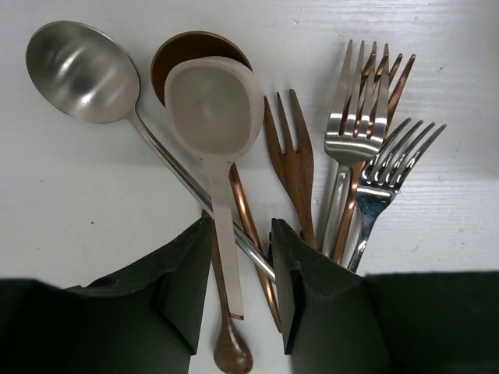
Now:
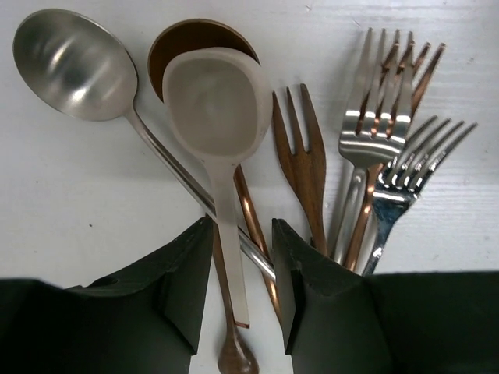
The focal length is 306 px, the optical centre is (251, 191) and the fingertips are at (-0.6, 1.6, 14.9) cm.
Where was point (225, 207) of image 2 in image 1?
[221, 203]
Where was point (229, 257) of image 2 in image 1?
[225, 251]
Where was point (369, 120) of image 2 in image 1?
[351, 122]
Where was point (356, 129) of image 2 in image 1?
[340, 130]
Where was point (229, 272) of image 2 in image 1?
[225, 265]
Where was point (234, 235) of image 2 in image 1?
[229, 231]
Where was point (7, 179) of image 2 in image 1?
[12, 179]
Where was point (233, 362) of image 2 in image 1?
[228, 354]
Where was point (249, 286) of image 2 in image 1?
[243, 279]
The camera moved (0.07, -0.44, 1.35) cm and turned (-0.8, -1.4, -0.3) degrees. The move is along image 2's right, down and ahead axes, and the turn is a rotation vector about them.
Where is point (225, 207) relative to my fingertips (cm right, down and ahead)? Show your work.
In image 1: (221, 203)
Lens distortion: small
Without the rotation = (221, 203) rotated by (0.8, 1.4, 0.3) degrees = (228, 199)
Shift in y = 199 - 207 = -8 px, too small to triangulate
Depth by eye ≈ 15.2 cm
Right of the camera = (x - centre x) × depth / focal length = (225 - 251) × 15.2 / 306 = -1.3 cm
Down from the camera = (y - centre y) × depth / focal length = (207 - 191) × 15.2 / 306 = 0.8 cm
Offset = (right, down, depth) - fingertips = (-1.3, 0.8, 15.2) - (-0.6, 1.6, 14.9) = (-0.7, -0.8, 0.3) cm
If I closed now, would that point be between the fingertips? maybe
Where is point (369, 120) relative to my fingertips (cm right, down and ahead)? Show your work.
In image 1: (351, 122)
Lens distortion: small
Without the rotation = (351, 122) rotated by (0.8, 1.4, 0.3) degrees = (360, 117)
Shift in x = 360 - 369 = -9 px, too small to triangulate
Depth by eye ≈ 13.0 cm
Right of the camera = (x - centre x) × depth / focal length = (369 - 251) × 13.0 / 306 = 5.0 cm
Down from the camera = (y - centre y) × depth / focal length = (120 - 191) × 13.0 / 306 = -3.0 cm
Offset = (right, down, depth) - fingertips = (5.0, -3.0, 13.0) - (-0.6, 1.6, 14.9) = (5.6, -4.6, -1.9) cm
If I closed now, would that point be between the fingertips? no
